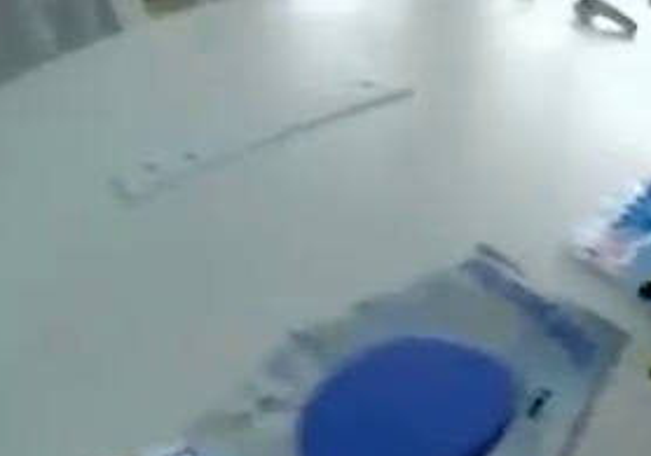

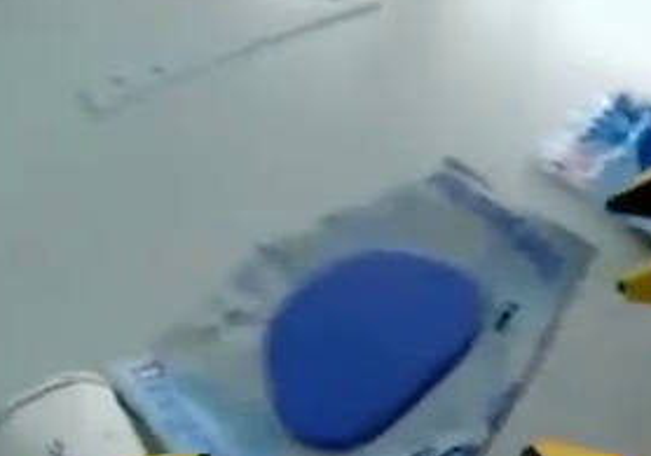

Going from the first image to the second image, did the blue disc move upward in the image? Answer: yes
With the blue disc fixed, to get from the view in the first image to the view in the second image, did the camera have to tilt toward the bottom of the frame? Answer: yes
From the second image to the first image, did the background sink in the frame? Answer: yes
